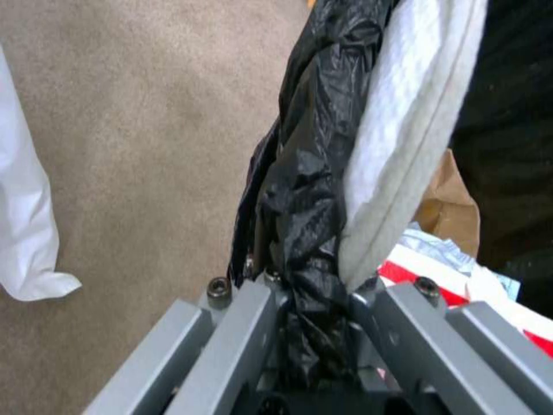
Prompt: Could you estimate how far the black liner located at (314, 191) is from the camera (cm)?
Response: 9.7

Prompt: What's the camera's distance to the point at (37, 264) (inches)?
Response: 15.8

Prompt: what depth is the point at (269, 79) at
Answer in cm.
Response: 93.1

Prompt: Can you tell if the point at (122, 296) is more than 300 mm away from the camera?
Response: Yes

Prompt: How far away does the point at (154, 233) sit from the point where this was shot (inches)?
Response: 21.6

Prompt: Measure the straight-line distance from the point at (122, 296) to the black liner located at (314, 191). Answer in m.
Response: 0.501

